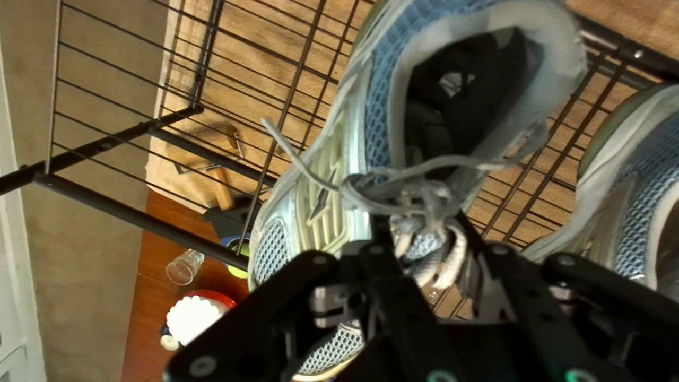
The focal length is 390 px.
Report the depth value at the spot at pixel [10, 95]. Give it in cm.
About 155.5 cm.
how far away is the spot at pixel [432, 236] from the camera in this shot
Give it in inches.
About 6.2 in.
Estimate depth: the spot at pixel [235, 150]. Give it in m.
About 0.643 m.
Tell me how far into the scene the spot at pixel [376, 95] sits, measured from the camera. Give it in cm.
About 15.1 cm.
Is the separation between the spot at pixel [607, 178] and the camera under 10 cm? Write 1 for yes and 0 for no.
0
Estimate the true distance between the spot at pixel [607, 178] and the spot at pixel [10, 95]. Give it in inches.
About 79.4 in.
